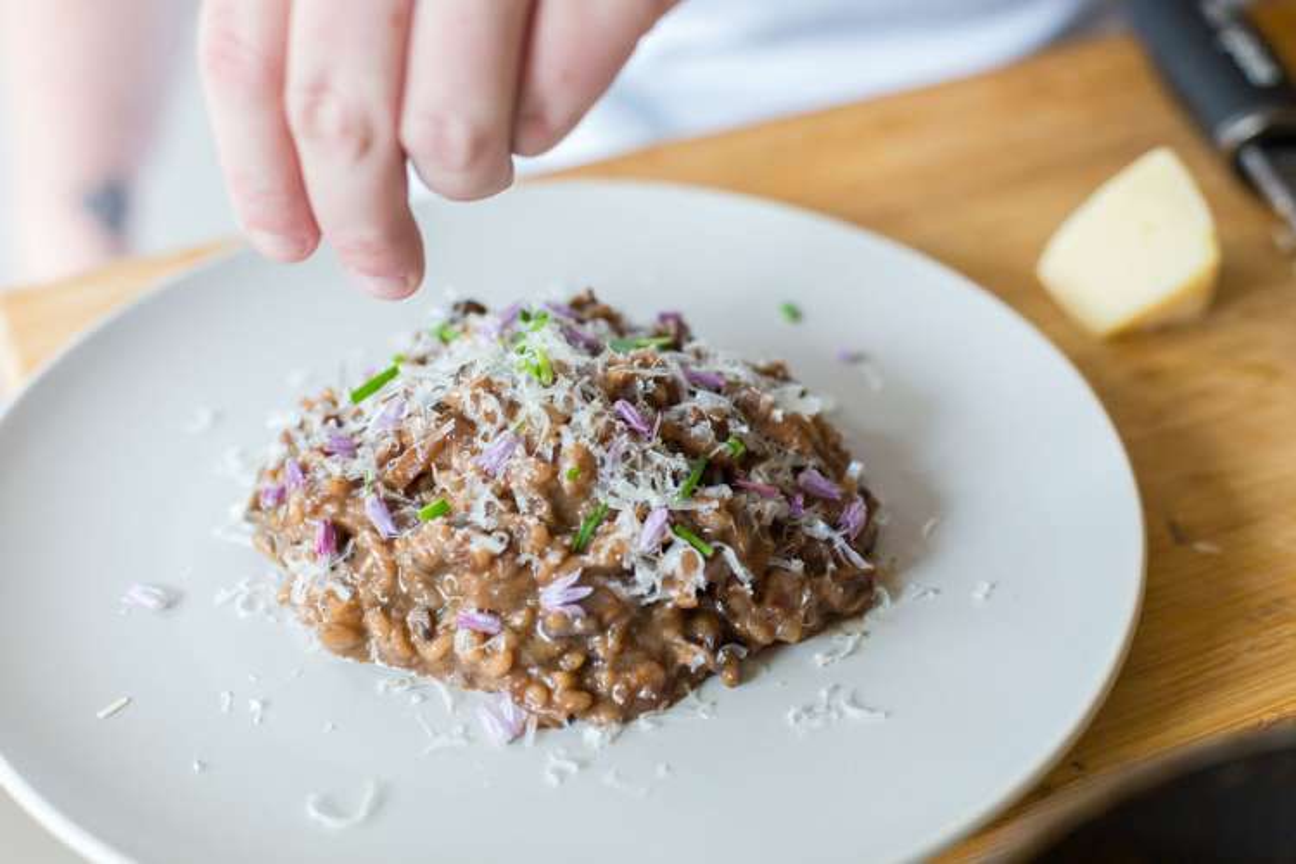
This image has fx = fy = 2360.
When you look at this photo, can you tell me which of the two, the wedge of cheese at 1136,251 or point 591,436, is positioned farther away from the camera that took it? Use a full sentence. When the wedge of cheese at 1136,251 and point 591,436 are compared by camera distance, the farther is the wedge of cheese at 1136,251.
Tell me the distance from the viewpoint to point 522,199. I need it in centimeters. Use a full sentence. Seen from the camera, point 522,199 lies at a depth of 64.8 cm.
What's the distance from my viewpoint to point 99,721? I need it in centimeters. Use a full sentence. Point 99,721 lies at roughly 48.9 cm from the camera.
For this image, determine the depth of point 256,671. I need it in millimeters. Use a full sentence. Relative to the camera, point 256,671 sits at a depth of 504 mm.
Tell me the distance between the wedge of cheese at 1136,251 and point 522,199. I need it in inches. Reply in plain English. Straight-line distance, the wedge of cheese at 1136,251 to point 522,199: 6.6 in.
